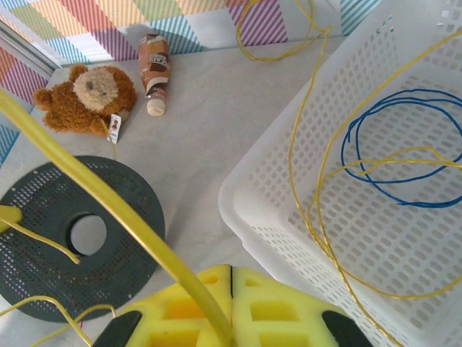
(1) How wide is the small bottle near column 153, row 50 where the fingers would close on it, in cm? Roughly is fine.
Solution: 5 cm or so.
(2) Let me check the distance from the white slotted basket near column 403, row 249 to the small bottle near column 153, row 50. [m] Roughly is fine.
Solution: They're about 0.52 m apart.
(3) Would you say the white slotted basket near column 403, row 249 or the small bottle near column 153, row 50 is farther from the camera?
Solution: Probably the small bottle.
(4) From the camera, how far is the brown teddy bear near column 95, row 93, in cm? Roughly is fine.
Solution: The depth is 52 cm.
